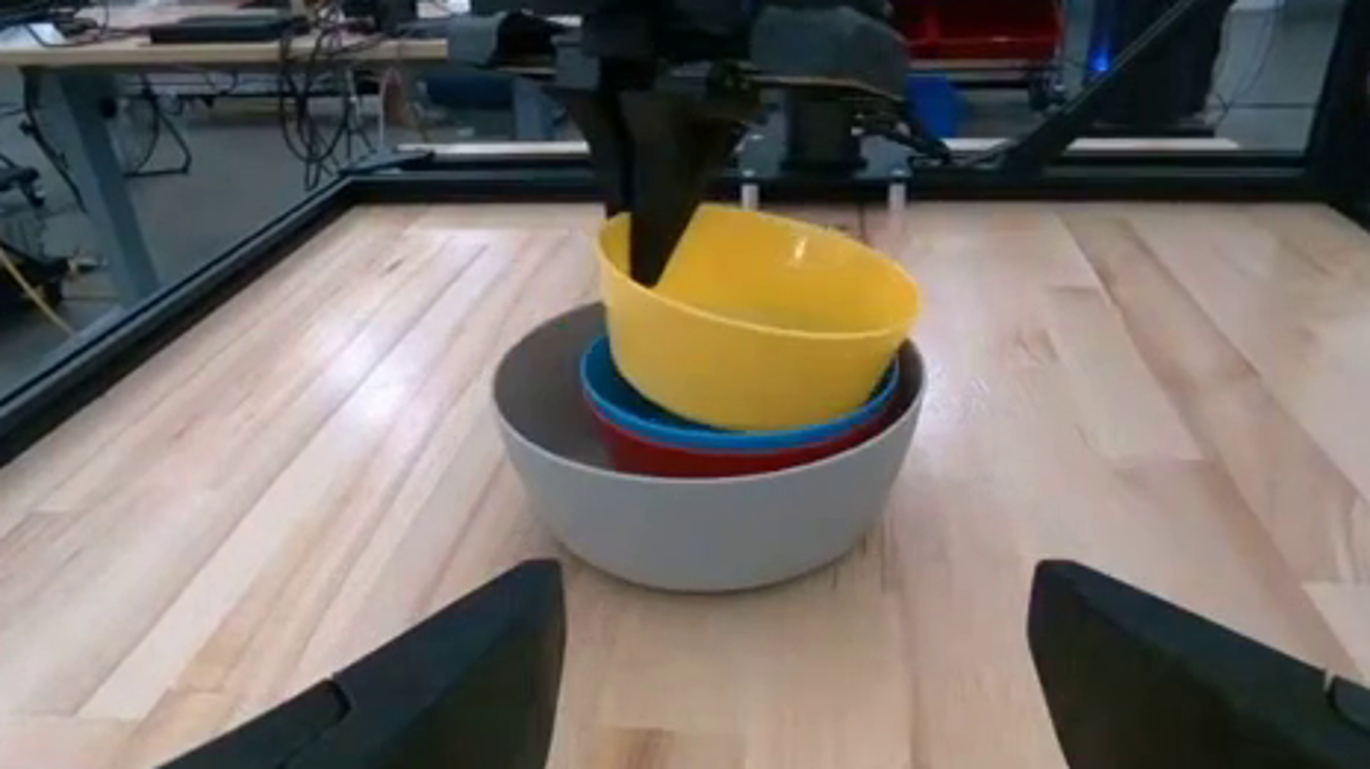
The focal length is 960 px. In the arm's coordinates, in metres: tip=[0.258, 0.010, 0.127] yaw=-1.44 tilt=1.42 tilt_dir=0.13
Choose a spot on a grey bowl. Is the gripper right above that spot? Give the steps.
Grey bowl: at (705, 499)
Where the gripper would land: below the picture
Error right in the picture ≈ -0.015 m
Error up in the picture ≈ 0.168 m
Picture right, in the arm's axes = (cos(yaw), sin(yaw)) = (cos(-1.44), sin(-1.44)) = (0.130, -0.991)
Picture up, in the arm's axes = (-sin(yaw), cos(yaw)) = (0.991, 0.130)
Move = error right × picture right + error up × picture up = -0.015 × (0.130, -0.991) + 0.168 × (0.991, 0.130) = (0.165, 0.037) m
New position = tip + move = (0.258, 0.010) + (0.165, 0.037) = (0.423, 0.047) m
Distance to move = √(0.165² + 0.037²) = 0.169 m
Lined up (within 0.02 m)? 0.169 ≥ 0.02, so no
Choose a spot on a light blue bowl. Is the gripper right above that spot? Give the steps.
Light blue bowl: at (614, 390)
Where the gripper would land: below the picture
Error right in the picture ≈ -0.050 m
Error up in the picture ≈ 0.228 m
Picture right, in the arm's axes = (cos(yaw), sin(yaw)) = (cos(-1.44), sin(-1.44)) = (0.130, -0.991)
Picture up, in the arm's axes = (-sin(yaw), cos(yaw)) = (0.991, 0.130)
Move = error right × picture right + error up × picture up = -0.050 × (0.130, -0.991) + 0.228 × (0.991, 0.130) = (0.219, 0.079) m
New position = tip + move = (0.258, 0.010) + (0.219, 0.079) = (0.477, 0.089) m
Distance to move = √(0.219² + 0.079²) = 0.233 m
Lined up (within 0.02 m)? 0.233 ≥ 0.02, so no
